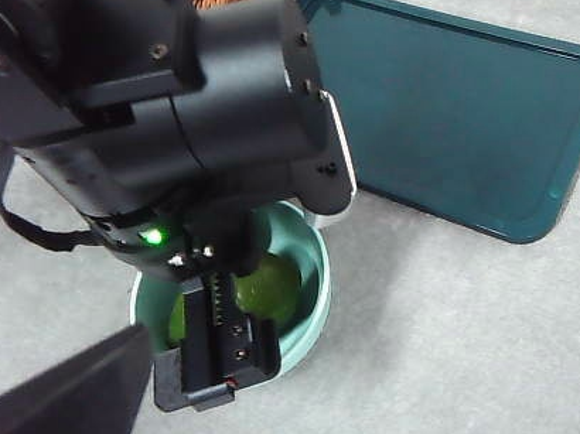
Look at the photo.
To bring the tool in line with the avocado at (269, 286), nudge it left.
The separation between the fingertips and the bowl at (307, 307) measures 0.278 meters.
The side offset from the fingertips to the dark green tray at (468, 119) works out to 0.060 meters to the right.
The avocado at (269, 286) is at a depth of 0.370 meters.
